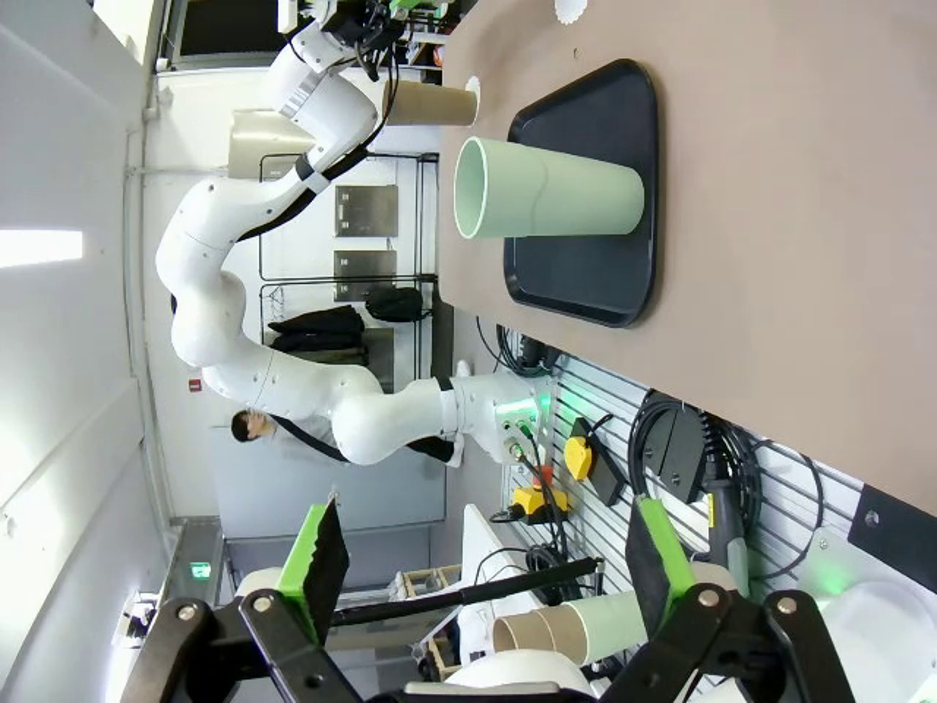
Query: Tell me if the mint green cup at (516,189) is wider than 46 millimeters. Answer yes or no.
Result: yes
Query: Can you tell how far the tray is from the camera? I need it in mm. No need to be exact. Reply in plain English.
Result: Estimated at 545 millimeters.
